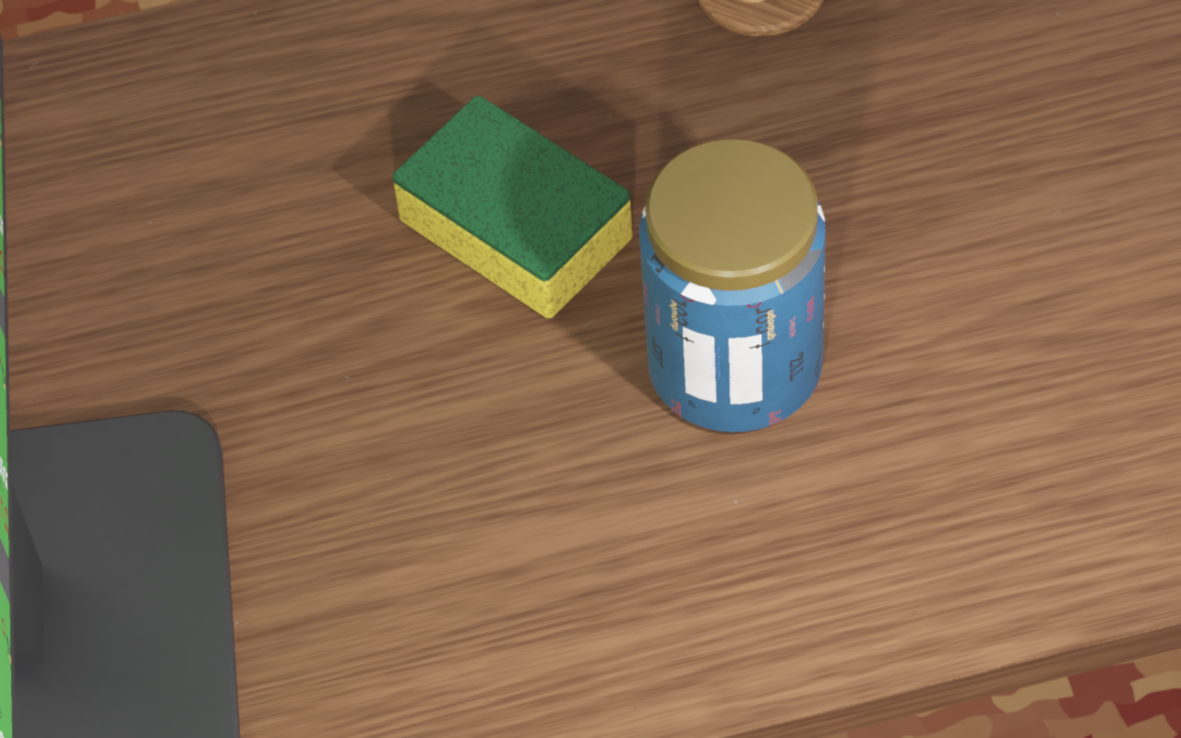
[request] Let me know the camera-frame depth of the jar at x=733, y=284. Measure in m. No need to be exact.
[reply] 1.5 m.
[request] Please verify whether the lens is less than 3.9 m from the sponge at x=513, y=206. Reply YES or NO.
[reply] YES.
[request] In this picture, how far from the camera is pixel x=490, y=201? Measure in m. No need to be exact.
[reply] 1.6 m.
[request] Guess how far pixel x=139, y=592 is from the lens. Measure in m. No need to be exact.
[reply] 1.6 m.
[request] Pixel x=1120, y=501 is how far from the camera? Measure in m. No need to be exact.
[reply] 1.6 m.
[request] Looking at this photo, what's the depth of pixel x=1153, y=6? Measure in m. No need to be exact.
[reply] 1.7 m.
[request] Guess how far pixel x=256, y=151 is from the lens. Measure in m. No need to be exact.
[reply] 1.7 m.
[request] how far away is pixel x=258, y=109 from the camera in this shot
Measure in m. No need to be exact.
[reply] 1.7 m.
